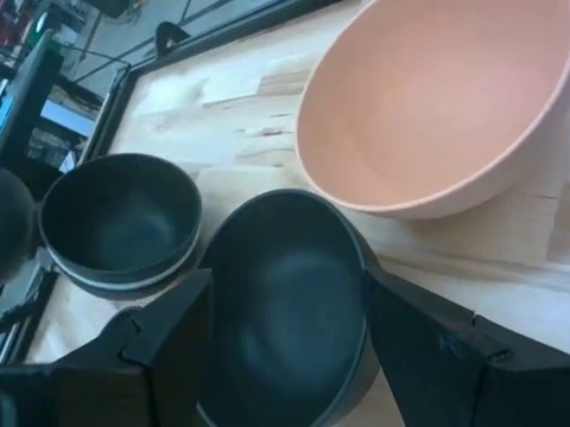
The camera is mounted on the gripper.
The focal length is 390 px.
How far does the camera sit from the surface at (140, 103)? 70.6 centimeters.
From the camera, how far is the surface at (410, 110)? 27.9 centimeters.
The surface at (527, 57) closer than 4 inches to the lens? Nope.
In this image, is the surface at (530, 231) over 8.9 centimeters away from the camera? Yep.
